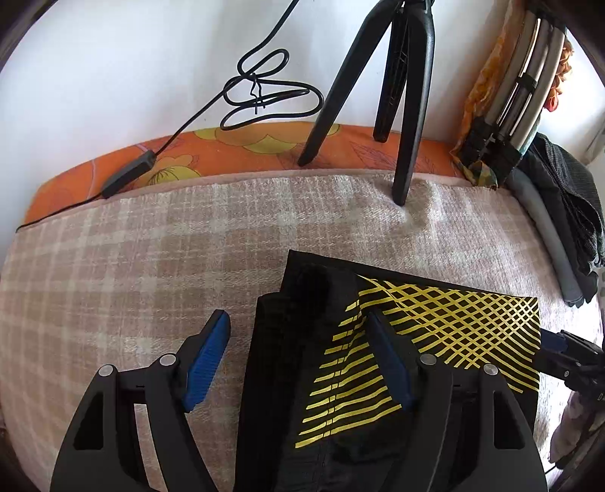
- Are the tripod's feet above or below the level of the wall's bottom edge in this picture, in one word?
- Below
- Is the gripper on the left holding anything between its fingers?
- No, the left gripper isn't holding anything.
- Tell me whether the point at (459, 251) is closer to the camera than the point at (468, 148).
- Yes
- Of the point at (329, 200) and the plaid bed blanket @ (132, 273), which is a longer way from the camera?
- The point at (329, 200)
- I'm wondering how far the plaid bed blanket @ (132, 273) is from the point at (459, 251).
- 252 millimetres
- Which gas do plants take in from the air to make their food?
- Carbon dioxide
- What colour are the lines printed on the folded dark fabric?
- Yellow
